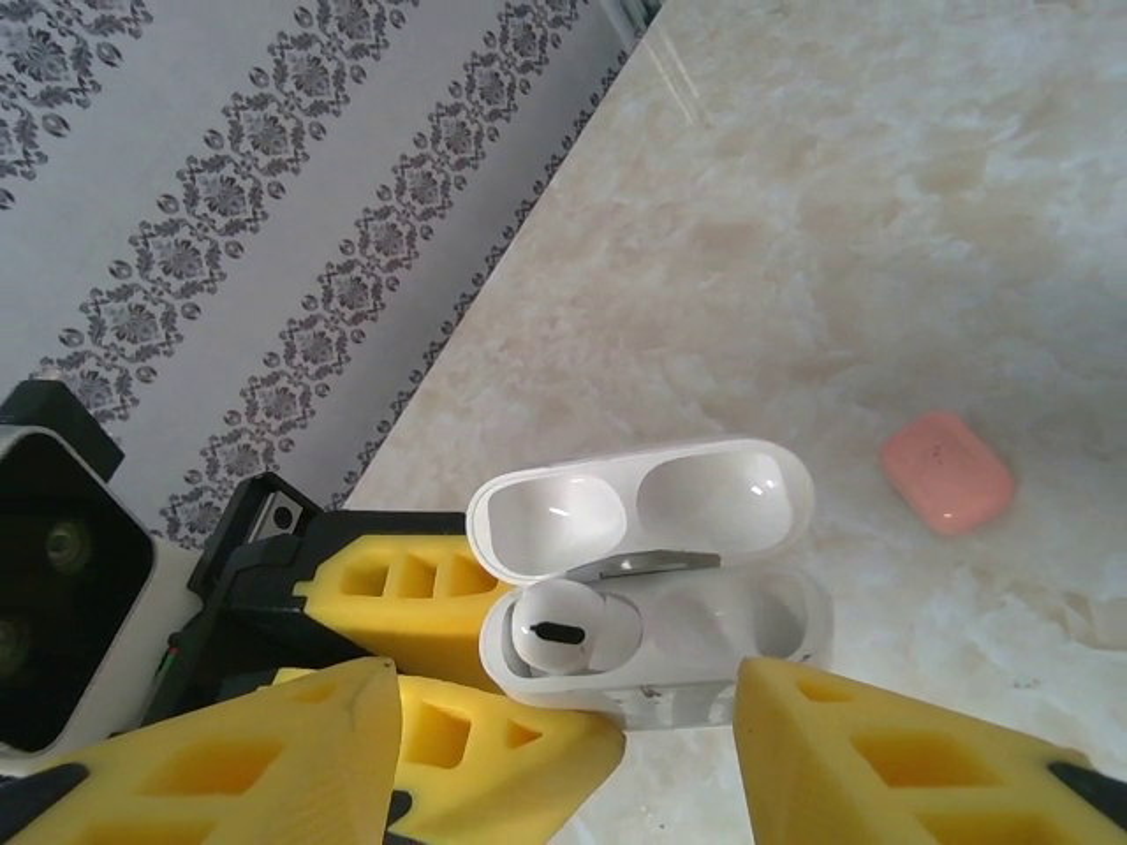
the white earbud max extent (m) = 0.021
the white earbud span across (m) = 0.014
